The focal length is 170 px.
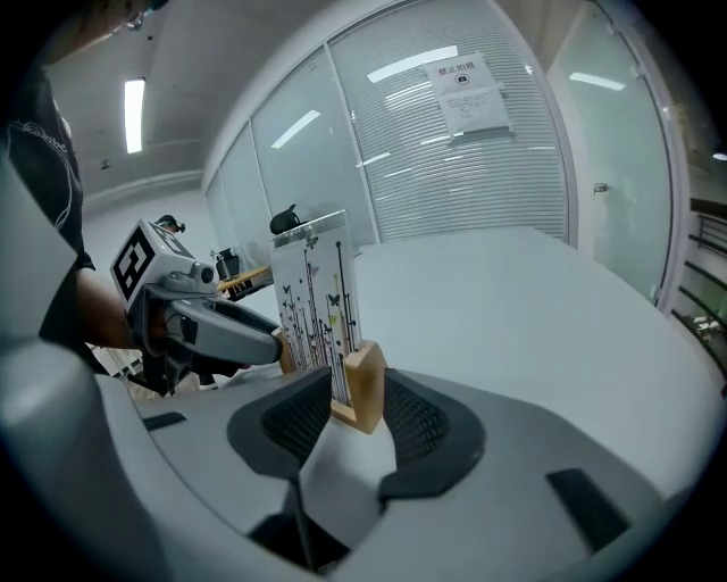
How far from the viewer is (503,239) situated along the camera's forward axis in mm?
489

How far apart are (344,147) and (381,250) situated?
2.511 feet

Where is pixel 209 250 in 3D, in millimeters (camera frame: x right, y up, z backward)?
(-2930, 714, -2633)

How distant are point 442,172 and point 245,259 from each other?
2.60 metres

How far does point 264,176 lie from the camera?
54.47 inches

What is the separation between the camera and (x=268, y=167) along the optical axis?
1.31 m

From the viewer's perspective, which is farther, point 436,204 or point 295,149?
point 295,149

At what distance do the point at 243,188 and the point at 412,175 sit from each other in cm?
194.5

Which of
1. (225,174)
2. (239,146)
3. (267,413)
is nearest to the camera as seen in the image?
(267,413)

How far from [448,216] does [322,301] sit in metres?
0.94

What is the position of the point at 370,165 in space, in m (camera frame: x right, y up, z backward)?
(0.058, 0.736, -0.903)

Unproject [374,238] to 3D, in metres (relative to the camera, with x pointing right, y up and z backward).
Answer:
(0.085, 0.326, -1.100)

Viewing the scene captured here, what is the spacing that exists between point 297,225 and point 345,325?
47.22 inches

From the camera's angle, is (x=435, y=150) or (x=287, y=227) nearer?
(x=435, y=150)

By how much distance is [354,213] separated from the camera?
3.598 feet

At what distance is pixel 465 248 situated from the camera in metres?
0.49

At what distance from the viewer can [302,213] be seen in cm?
132.7

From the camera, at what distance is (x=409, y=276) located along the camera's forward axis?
0.40 meters

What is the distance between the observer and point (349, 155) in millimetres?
937

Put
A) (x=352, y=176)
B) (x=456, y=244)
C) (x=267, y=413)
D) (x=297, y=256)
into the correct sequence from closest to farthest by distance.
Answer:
1. (x=267, y=413)
2. (x=297, y=256)
3. (x=456, y=244)
4. (x=352, y=176)

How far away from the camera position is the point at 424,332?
0.679ft

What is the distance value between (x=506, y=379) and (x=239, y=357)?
0.23 meters

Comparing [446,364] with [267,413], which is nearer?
[267,413]
